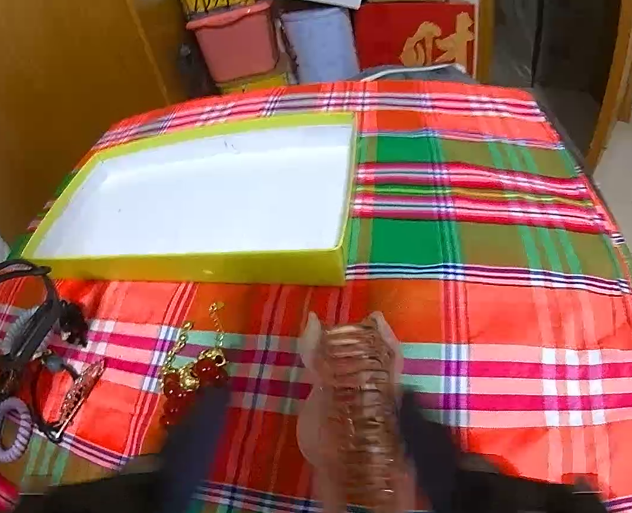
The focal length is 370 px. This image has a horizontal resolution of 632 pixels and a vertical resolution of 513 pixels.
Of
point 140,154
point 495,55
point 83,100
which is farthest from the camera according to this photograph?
point 495,55

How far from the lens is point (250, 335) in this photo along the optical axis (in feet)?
0.652

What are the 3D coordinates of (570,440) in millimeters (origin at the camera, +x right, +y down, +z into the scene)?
(128, 86, 131)

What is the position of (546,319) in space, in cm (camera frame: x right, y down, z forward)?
(13.1, 3.2, 17.5)

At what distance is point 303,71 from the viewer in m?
0.978

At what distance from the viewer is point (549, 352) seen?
0.162 meters

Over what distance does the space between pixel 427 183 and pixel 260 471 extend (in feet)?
0.727

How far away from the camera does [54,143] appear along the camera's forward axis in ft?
2.367

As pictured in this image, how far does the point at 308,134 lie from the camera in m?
0.297

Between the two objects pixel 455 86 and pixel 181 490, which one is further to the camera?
pixel 455 86

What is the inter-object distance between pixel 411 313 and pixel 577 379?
0.103 m

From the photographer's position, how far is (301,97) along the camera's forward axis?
15.16 inches

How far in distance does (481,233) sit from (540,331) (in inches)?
3.04

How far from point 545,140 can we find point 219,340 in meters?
0.330

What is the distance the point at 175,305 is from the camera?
0.221 m

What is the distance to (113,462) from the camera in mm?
157

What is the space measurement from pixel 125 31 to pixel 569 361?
848 mm

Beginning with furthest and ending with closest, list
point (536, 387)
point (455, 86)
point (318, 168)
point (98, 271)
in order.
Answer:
point (455, 86) > point (318, 168) > point (98, 271) > point (536, 387)

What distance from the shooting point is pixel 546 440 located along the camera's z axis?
0.135 m

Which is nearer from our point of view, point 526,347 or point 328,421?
point 328,421

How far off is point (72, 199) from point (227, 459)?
0.300 metres

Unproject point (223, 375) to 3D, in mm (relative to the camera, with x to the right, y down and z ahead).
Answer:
(-49, 62, 181)

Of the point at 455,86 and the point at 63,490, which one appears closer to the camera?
the point at 63,490
